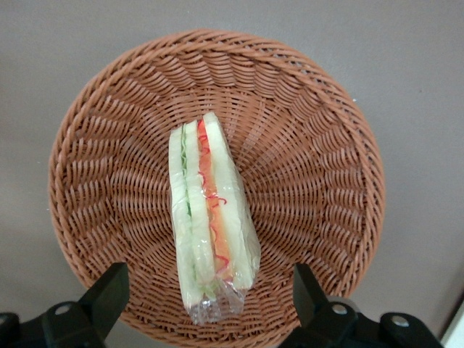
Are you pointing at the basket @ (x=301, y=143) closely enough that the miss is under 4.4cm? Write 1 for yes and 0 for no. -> 0
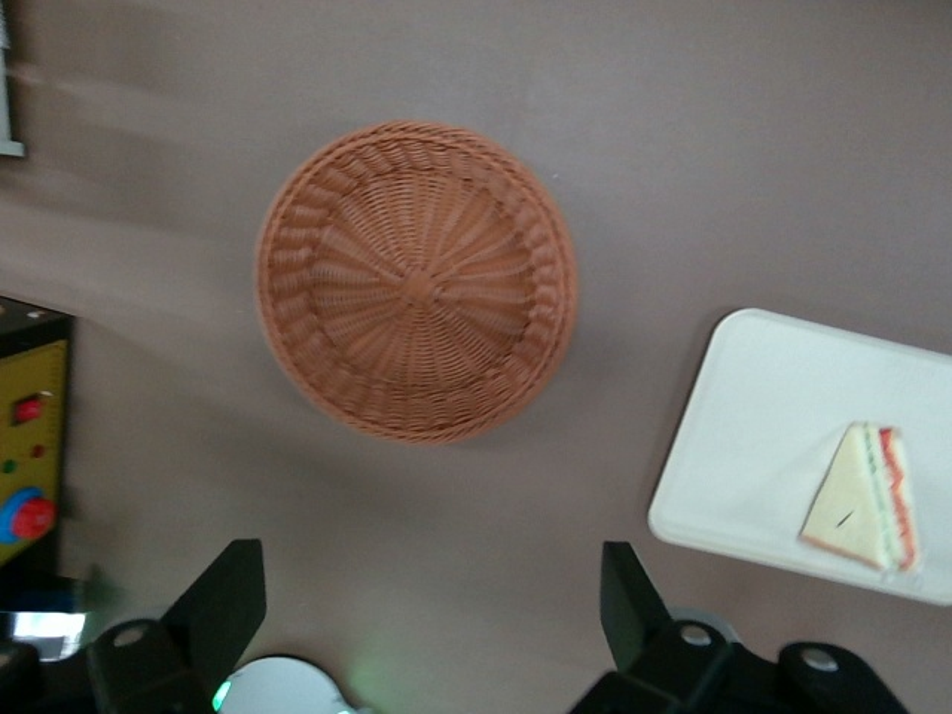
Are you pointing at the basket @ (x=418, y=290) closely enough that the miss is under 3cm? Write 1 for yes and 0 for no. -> 0
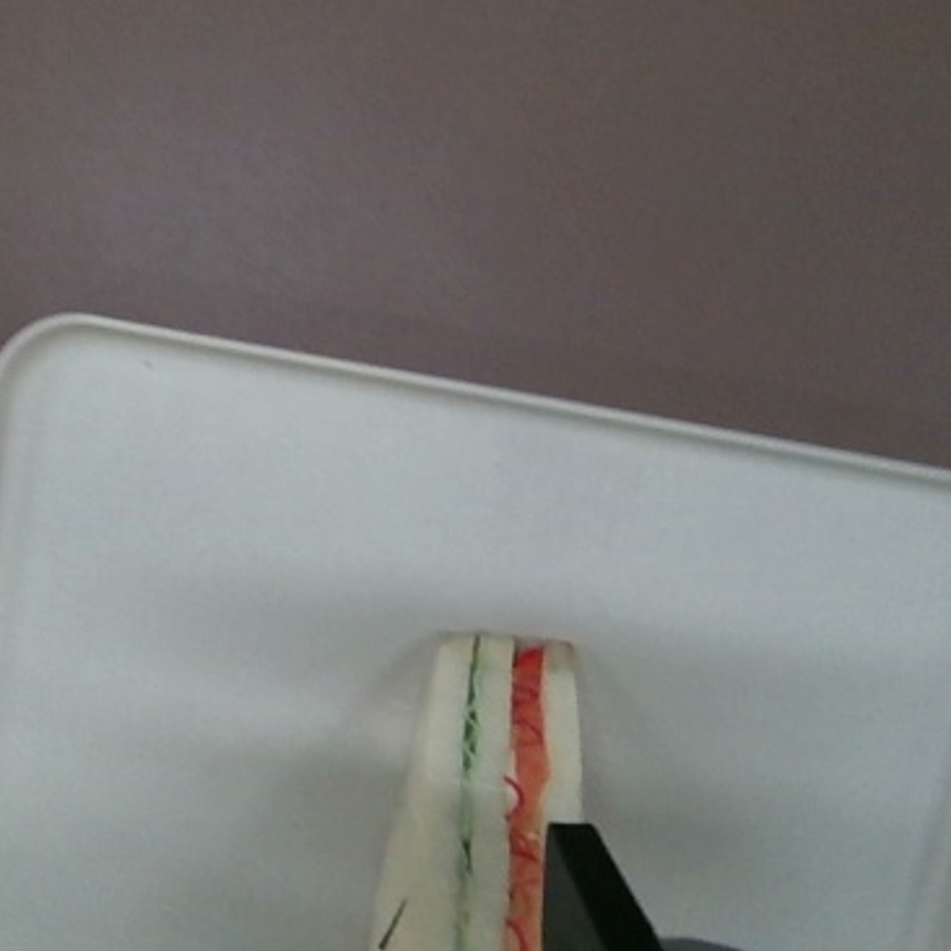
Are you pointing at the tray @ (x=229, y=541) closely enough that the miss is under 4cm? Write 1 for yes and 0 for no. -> 1
